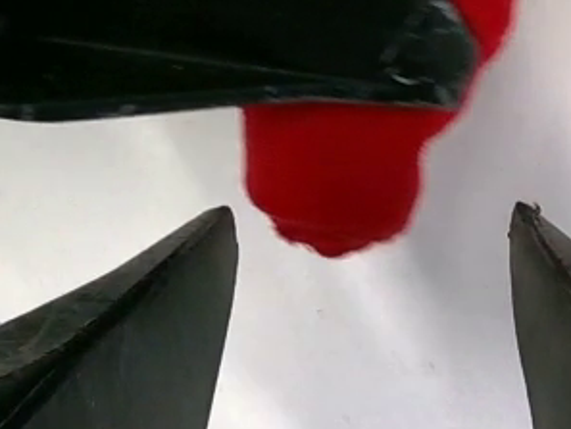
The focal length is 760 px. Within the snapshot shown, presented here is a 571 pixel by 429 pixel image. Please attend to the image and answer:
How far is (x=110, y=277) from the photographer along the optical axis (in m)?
0.11

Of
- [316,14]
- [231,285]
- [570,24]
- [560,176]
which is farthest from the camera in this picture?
[560,176]

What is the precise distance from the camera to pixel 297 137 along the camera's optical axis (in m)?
0.13

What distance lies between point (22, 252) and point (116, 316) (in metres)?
0.17

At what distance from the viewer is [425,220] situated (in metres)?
0.22

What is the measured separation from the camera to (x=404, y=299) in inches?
9.29

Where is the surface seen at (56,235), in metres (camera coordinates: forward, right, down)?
(0.246, -0.069, 0.006)

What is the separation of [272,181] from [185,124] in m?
0.09

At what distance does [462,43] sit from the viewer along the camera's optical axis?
0.12 meters

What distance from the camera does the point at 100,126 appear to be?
225mm

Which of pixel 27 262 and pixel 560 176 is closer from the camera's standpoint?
pixel 560 176

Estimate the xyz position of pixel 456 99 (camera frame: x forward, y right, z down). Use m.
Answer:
(0.122, 0.028, -0.019)

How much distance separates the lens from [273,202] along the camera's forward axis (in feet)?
0.46

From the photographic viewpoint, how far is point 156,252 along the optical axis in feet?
0.41

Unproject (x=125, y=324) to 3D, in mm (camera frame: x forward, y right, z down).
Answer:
(97, -19, 13)

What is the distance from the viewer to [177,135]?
22.2 cm

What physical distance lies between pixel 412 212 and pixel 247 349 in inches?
5.16

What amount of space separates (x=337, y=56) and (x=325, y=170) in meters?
0.03

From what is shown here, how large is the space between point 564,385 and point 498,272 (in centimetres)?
13.0

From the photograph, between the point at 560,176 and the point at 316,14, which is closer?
the point at 316,14

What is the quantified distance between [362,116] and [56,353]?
0.202ft

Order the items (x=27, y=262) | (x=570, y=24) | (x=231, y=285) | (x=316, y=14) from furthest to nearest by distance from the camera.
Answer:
(x=27, y=262), (x=570, y=24), (x=231, y=285), (x=316, y=14)
